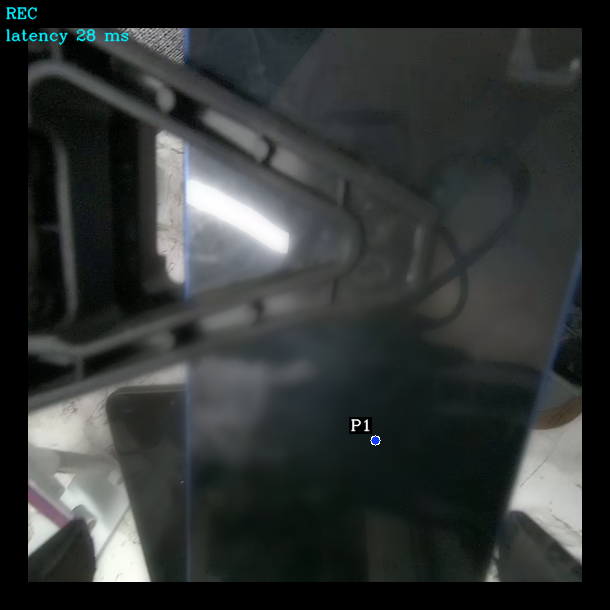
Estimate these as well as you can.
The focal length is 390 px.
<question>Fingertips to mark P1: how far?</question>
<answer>About 3.8cm straight-line.</answer>
